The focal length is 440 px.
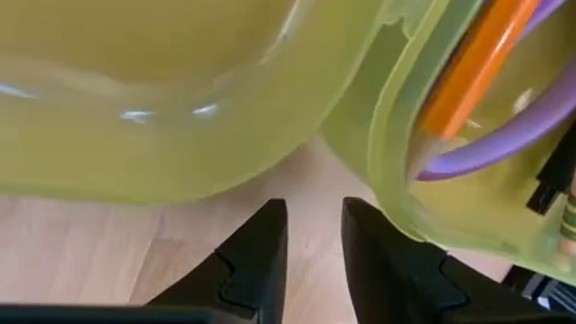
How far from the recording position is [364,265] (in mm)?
85

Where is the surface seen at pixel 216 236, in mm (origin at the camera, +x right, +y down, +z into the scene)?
(-19, 20, 117)

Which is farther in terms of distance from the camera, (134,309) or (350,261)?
(350,261)

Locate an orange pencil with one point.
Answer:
[513, 7]

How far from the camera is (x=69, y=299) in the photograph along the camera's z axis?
0.353ft

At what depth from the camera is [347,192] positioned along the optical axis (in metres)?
0.128

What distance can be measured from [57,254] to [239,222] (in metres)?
0.045

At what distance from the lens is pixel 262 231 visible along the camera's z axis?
0.084m

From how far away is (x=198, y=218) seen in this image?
0.113 m

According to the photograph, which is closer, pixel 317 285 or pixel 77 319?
pixel 77 319

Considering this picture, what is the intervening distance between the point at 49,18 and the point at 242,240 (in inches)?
2.29

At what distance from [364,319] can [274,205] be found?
3.0 cm

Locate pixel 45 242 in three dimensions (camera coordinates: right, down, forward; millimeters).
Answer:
(-57, 19, 99)

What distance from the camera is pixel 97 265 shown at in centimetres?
10.7

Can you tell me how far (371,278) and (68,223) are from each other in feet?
0.226

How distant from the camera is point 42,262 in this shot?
0.101m

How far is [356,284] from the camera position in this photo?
9.0 cm
